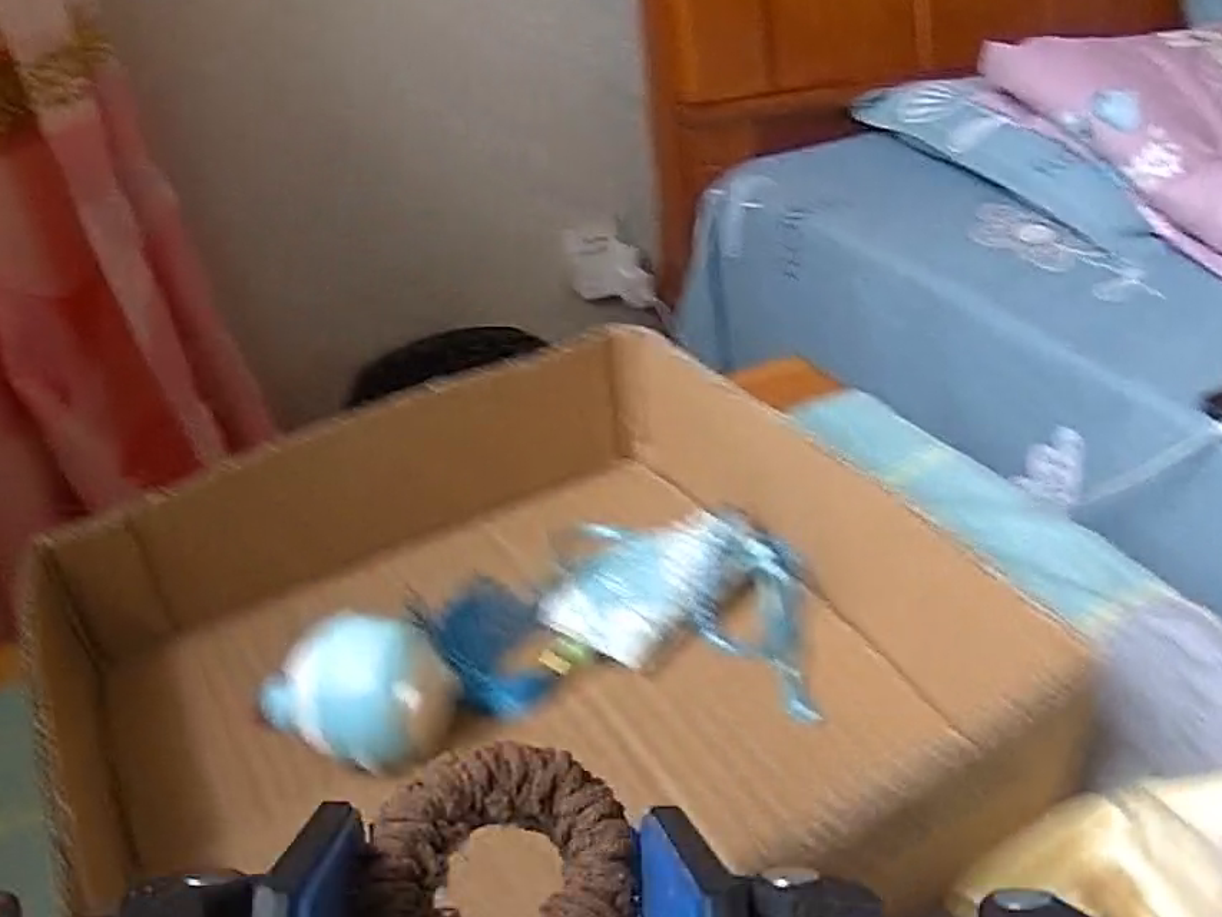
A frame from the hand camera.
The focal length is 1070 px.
Is there more horizontal room between the light blue plush toy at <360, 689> and the left edge of the photo than between it and the right edge?

No

Which side of the cardboard box at <161, 612> do I nudge, left or right, so it ends up farther from the middle of the image?

Right

